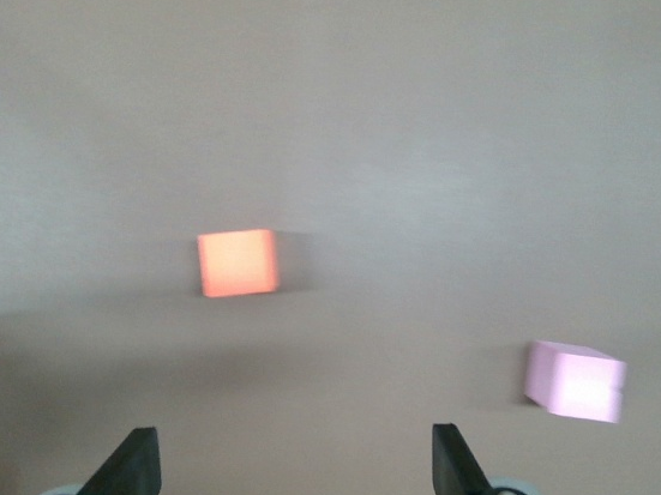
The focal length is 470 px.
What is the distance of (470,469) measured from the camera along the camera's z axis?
0.387ft

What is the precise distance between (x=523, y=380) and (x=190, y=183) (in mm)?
419

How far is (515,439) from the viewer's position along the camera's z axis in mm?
504

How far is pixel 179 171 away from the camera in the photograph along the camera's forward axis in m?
0.495

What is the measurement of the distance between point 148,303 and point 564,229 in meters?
0.456

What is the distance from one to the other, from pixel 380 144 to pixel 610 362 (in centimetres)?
31.4

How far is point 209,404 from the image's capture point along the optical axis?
19.72 inches

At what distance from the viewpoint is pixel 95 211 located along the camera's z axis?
49.5cm

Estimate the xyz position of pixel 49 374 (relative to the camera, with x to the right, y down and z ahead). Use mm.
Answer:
(-308, 139, 499)

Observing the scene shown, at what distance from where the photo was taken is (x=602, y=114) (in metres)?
0.497

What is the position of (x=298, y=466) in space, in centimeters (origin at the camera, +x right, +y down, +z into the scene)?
(-3.6, 24.3, 50.3)

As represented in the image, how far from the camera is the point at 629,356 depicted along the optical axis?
1.651 feet

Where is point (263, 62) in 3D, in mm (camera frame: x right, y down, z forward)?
(-71, -194, 493)

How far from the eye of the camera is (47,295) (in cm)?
49.7

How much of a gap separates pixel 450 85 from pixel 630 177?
0.714 ft

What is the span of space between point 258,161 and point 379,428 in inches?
12.53

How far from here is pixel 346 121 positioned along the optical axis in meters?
0.495

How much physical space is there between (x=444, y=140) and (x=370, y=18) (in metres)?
0.150
